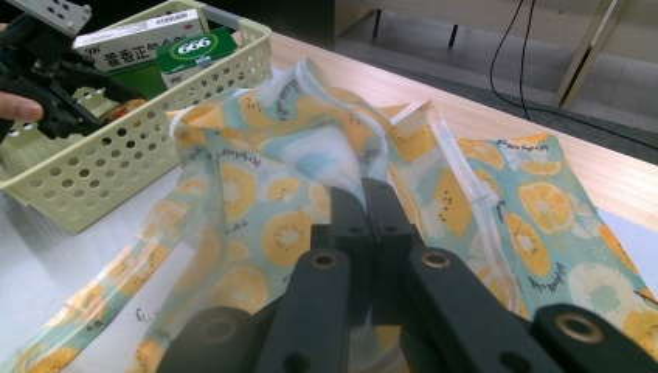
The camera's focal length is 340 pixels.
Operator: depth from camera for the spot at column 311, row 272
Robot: 6.7 centimetres
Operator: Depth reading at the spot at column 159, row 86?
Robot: 41.1 centimetres
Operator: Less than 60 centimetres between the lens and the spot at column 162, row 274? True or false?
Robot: true
